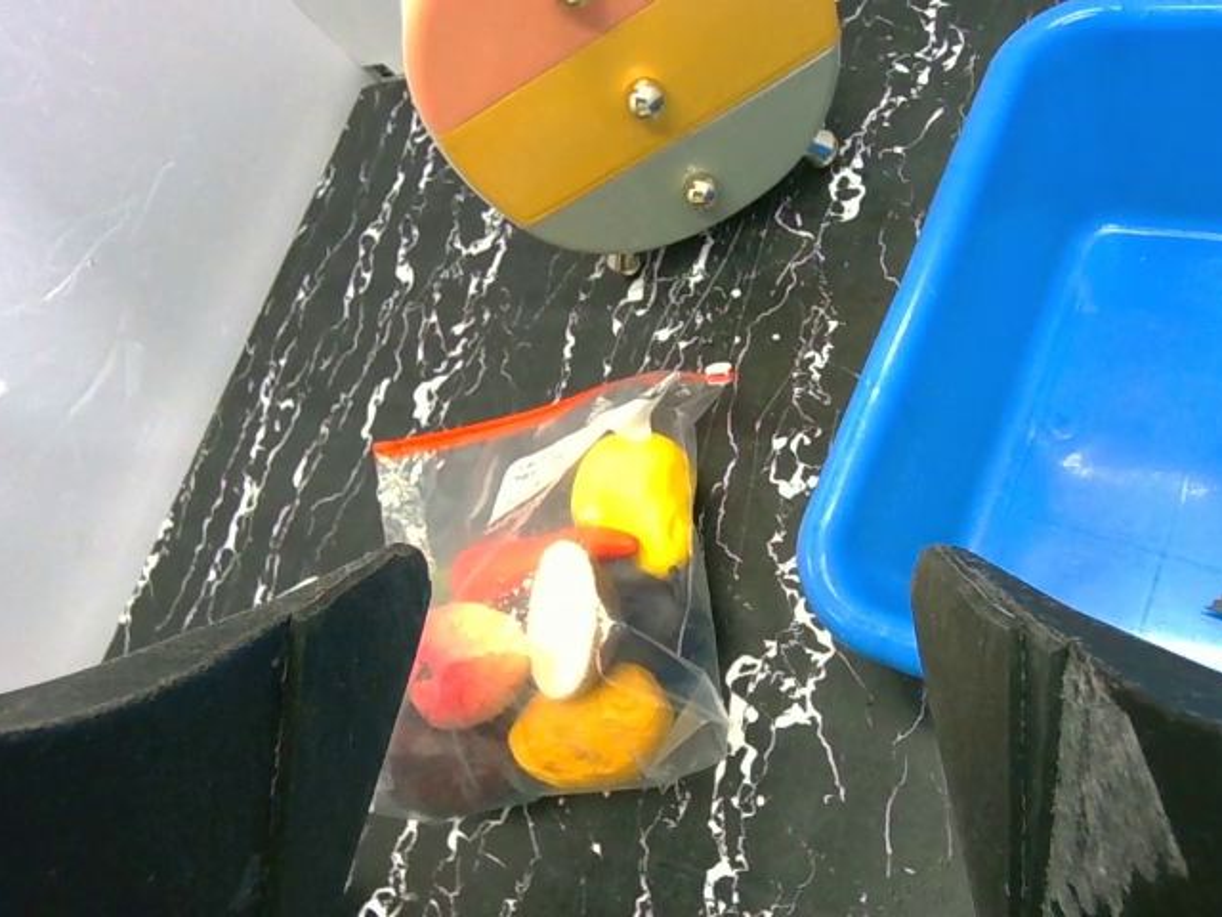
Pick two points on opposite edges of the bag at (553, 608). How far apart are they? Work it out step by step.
Actual size ~ 22.9 cm
Endpoints: (552, 406), (554, 794)
Size in pixels = sqrt((554 - 552)**2 + (794 - 406)**2) = 388 px
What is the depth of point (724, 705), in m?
0.426
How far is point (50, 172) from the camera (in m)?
0.647
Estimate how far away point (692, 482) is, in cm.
46.8
